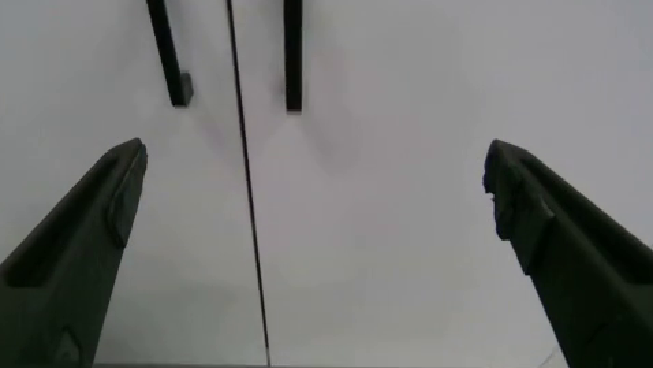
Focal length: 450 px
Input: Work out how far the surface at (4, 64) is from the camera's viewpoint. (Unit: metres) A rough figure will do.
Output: It's about 0.30 m away.
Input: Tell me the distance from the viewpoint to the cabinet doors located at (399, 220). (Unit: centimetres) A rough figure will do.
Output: Estimated at 44 cm.
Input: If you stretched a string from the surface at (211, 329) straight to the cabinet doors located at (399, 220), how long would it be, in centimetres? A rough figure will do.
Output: I get 29 cm.
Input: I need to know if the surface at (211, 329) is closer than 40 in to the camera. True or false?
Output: True.
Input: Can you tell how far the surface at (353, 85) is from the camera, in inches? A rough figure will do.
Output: 13 in from the camera.
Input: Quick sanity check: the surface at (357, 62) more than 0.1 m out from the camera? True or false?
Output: True.
